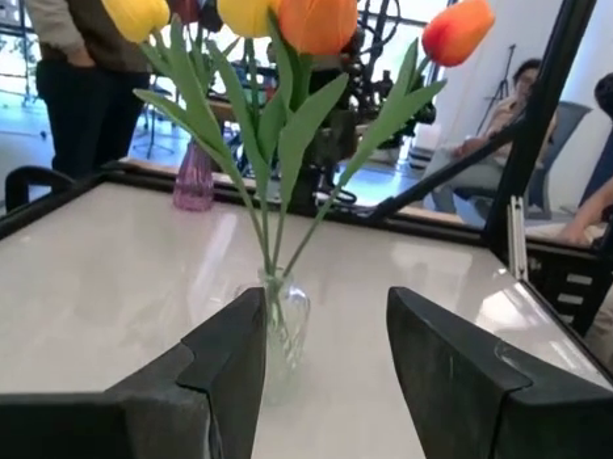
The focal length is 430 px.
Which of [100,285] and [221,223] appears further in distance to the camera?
[221,223]

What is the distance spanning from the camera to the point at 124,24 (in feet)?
0.919

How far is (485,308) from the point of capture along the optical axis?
0.578 meters

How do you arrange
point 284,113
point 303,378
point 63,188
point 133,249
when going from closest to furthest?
point 284,113 → point 303,378 → point 133,249 → point 63,188

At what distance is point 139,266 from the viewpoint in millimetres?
514

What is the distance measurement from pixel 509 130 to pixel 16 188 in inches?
31.42

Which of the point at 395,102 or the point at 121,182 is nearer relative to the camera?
the point at 395,102

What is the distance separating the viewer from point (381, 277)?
0.612 meters

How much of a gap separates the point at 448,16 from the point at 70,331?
40.3 centimetres

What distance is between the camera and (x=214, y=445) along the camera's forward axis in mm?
61

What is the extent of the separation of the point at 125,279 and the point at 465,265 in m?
0.517

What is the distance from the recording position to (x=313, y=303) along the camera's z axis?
0.514 meters

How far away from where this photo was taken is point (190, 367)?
0.212 feet

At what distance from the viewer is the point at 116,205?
0.674m

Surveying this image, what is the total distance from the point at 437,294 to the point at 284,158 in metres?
0.419

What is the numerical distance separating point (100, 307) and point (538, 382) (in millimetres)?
443

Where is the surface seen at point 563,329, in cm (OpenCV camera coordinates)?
(33.4, 13.1, 56.2)

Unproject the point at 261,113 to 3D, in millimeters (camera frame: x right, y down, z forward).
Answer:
(-27, -69, 251)

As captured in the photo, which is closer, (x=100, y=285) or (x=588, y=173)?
(x=100, y=285)

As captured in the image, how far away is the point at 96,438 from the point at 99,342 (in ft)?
1.285

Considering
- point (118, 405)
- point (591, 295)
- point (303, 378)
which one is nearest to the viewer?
point (118, 405)

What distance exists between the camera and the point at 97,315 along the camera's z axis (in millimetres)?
414

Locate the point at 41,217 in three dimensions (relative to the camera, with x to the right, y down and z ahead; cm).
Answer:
(-37.6, -1.8, 58.3)
